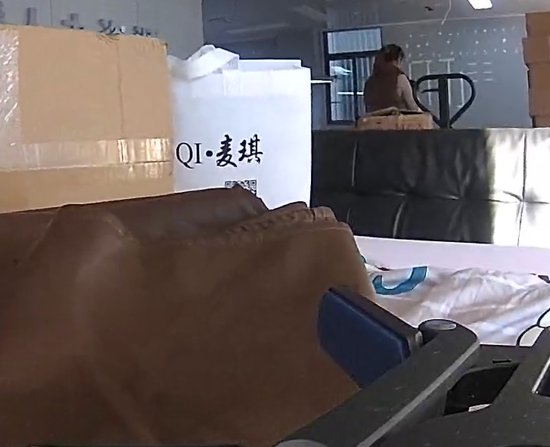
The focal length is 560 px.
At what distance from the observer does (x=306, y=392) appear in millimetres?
222

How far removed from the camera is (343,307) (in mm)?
123

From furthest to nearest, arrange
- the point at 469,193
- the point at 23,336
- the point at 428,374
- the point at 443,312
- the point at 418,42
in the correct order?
the point at 418,42 > the point at 469,193 > the point at 443,312 > the point at 23,336 > the point at 428,374

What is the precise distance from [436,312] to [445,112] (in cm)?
258.1

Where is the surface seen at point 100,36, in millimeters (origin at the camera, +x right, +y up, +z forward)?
(-177, 194, 542)

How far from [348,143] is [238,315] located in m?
1.64

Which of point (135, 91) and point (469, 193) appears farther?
point (469, 193)

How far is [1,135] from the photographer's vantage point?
18.51 inches

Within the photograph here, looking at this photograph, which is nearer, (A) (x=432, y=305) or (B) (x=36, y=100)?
(A) (x=432, y=305)

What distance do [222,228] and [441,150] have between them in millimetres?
1476

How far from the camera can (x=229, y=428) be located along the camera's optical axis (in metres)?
0.20

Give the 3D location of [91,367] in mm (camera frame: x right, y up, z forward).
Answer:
(-67, -56, 203)

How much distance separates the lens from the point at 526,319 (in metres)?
0.36

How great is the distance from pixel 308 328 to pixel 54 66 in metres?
0.40

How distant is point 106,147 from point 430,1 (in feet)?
19.23

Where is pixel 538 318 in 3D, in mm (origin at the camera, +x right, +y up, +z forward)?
(186, -69, 359)

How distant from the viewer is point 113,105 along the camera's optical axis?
22.06 inches

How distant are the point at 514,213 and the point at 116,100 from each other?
4.273 ft

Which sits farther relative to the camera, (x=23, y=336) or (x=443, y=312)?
(x=443, y=312)

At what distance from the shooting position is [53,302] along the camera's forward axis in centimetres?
21.8

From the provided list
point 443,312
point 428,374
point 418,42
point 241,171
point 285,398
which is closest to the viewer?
point 428,374

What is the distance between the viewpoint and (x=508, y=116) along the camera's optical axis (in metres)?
5.44

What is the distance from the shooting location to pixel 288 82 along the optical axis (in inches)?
28.18
